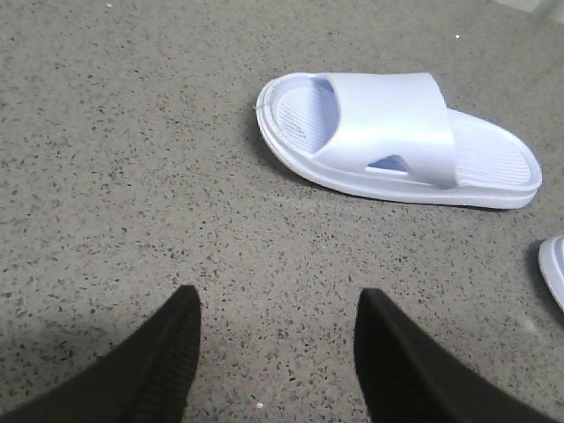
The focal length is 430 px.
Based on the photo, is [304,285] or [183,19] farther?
[183,19]

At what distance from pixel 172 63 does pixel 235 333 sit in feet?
0.63

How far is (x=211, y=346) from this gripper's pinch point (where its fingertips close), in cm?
11.3

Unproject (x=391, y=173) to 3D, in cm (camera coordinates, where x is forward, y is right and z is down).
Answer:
(28.7, 7.2, -1.4)

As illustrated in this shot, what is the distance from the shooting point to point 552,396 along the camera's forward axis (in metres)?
0.28

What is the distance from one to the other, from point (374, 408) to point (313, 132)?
20.5cm

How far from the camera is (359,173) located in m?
0.28

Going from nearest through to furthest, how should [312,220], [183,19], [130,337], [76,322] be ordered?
[130,337]
[76,322]
[312,220]
[183,19]

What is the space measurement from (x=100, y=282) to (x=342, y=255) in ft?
0.46

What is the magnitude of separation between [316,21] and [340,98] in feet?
0.50

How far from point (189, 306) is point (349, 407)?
6.34 inches

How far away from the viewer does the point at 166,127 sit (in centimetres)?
27.6

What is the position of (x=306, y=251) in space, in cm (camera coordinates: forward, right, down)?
(26.5, 1.4, 3.5)

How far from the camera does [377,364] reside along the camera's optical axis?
9.7cm

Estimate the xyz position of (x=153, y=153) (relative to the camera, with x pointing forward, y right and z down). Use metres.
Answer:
(0.263, -0.078, -0.024)

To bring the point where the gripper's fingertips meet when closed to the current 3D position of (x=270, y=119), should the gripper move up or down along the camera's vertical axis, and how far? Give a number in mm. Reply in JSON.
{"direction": "up", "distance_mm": 79}

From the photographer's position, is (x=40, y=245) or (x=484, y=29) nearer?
(x=40, y=245)

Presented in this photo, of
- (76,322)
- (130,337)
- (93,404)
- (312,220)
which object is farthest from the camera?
(312,220)

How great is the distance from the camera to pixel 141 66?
0.974 feet

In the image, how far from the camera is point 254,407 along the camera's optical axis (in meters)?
0.21

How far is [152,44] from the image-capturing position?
0.31 metres

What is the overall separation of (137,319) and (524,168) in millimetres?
303

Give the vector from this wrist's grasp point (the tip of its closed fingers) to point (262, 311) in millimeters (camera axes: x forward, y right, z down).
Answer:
(118, -11, 30)

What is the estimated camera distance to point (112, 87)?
0.912ft

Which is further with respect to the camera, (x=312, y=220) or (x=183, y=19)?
(x=183, y=19)

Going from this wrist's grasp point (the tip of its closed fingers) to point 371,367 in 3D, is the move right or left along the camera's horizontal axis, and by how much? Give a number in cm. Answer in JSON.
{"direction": "right", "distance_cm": 2.1}

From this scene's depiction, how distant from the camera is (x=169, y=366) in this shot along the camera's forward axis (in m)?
0.08
